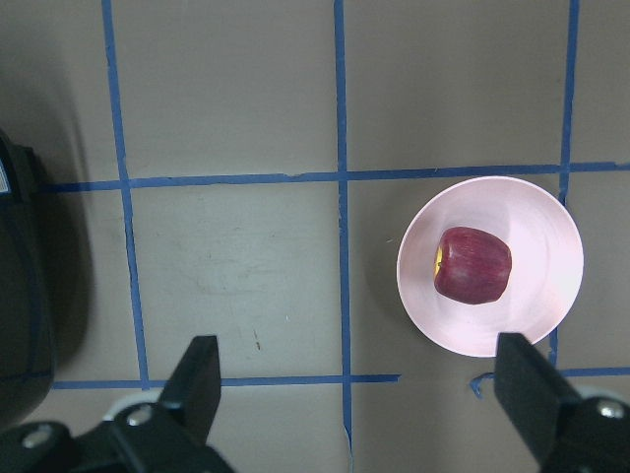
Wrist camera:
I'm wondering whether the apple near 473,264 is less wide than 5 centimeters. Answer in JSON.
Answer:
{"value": false}
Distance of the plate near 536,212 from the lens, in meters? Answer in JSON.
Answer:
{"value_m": 0.49}
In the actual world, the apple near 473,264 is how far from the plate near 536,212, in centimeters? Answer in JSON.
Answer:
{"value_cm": 11}
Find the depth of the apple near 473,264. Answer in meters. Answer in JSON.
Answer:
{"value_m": 0.44}
